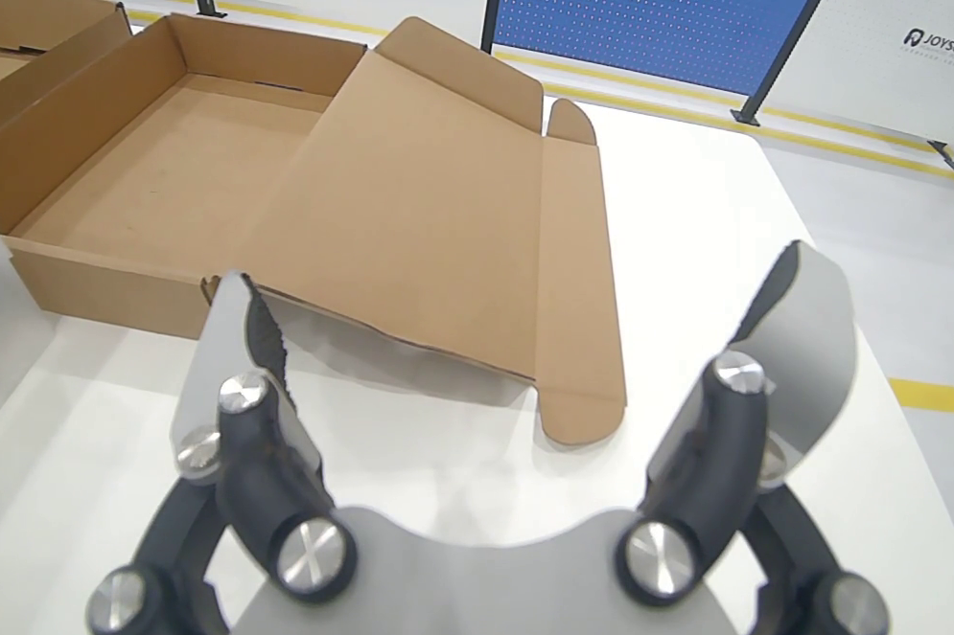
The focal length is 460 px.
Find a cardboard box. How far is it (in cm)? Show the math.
Position in the image: (394, 189)
Edge pixels: (23, 110), (610, 262)
Size in the image = sqrt((610 - 23)**2 + (262 - 110)**2) = 606 px
Physical size ~ 48.1 cm
Distance from the camera = focal length * physical size / size in the image = 460 * 48.1 / 606 = 36.5 cm
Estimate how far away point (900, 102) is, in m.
2.285
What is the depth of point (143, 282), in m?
0.252
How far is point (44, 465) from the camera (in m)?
0.229
